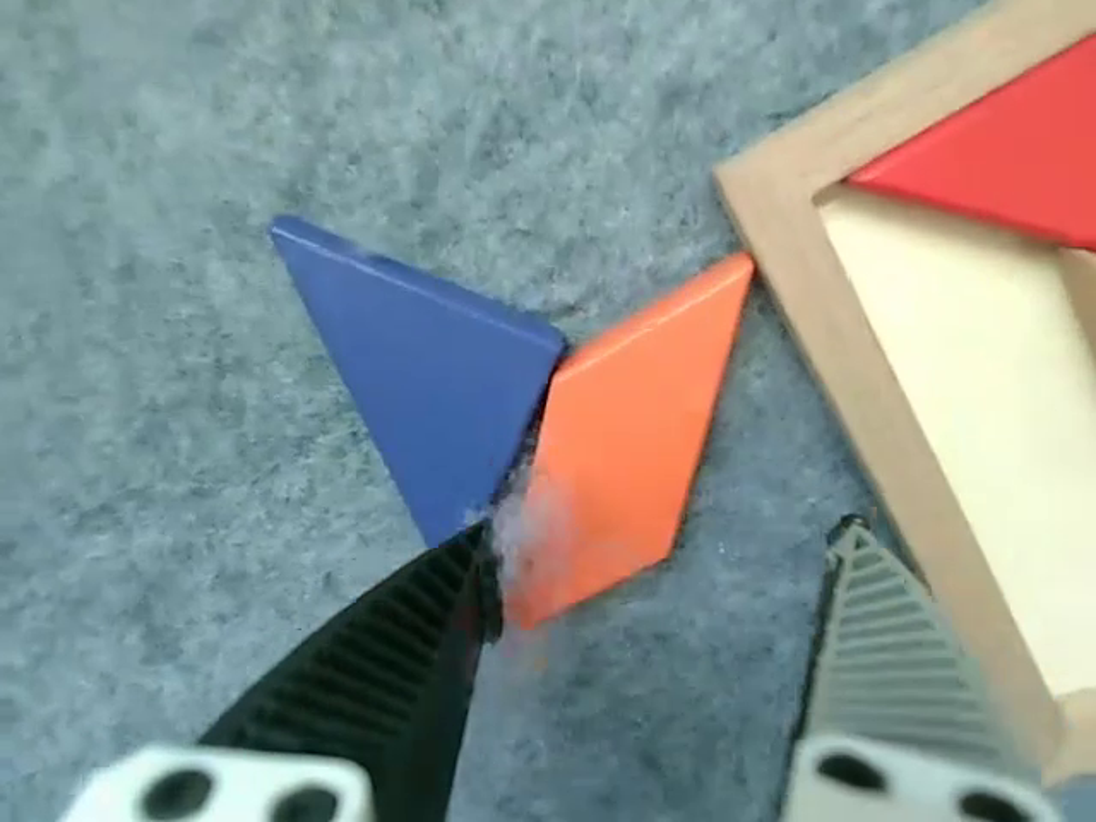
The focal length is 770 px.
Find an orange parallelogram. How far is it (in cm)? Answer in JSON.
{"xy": [634, 398], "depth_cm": 11.7}
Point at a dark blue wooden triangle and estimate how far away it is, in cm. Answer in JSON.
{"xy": [447, 369], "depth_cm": 11.7}
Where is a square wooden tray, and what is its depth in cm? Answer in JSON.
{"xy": [953, 363], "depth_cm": 11.9}
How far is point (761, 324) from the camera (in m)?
0.121
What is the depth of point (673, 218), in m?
0.117
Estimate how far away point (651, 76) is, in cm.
11.1
